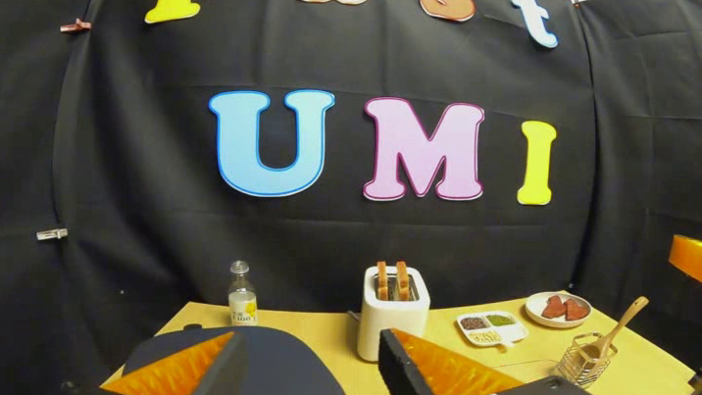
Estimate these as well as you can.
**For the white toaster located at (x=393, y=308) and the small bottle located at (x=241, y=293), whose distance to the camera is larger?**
small bottle

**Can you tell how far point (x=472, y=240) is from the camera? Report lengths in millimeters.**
868

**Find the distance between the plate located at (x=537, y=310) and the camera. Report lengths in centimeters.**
72.2

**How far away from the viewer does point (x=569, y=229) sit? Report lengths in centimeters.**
90.9

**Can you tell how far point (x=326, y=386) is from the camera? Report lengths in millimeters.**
294

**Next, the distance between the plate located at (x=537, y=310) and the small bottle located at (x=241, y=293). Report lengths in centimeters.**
78.8

